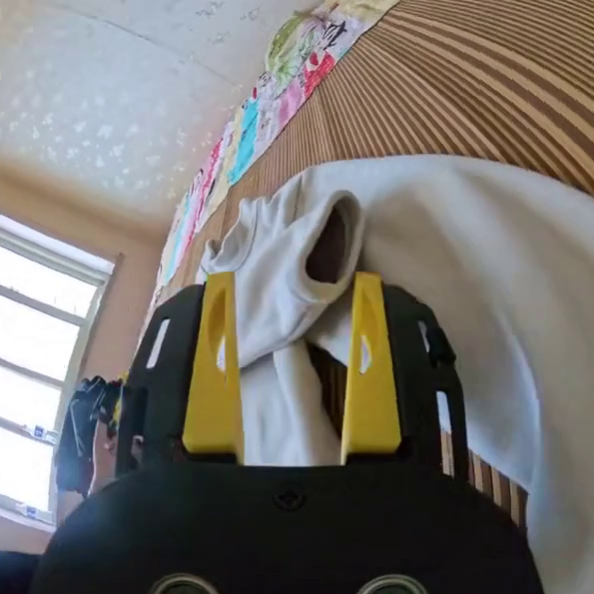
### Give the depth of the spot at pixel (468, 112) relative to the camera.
roughly 0.170 meters

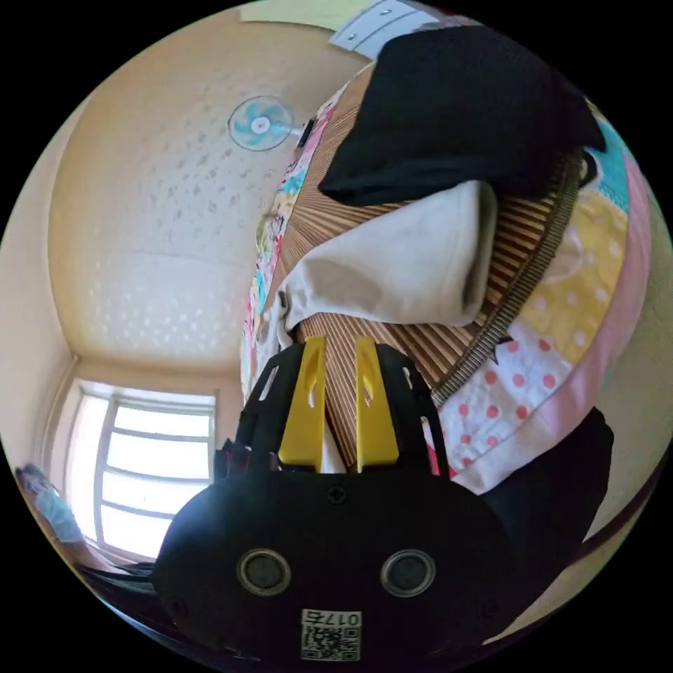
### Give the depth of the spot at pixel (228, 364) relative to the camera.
roughly 2.086 meters

